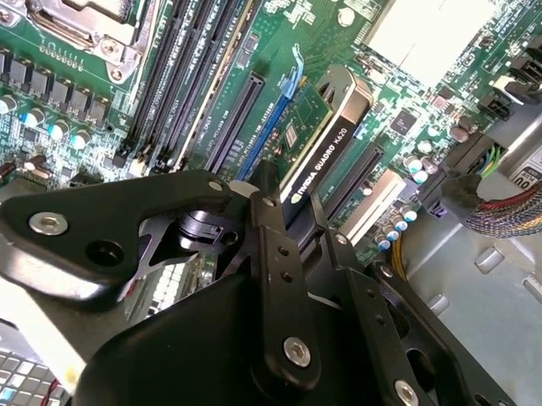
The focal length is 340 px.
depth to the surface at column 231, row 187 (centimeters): 12.5
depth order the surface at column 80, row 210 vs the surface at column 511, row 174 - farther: surface at column 511, row 174
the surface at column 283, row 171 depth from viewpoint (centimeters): 13.8
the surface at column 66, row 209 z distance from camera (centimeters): 7.0
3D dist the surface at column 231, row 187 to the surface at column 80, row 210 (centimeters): 6.0
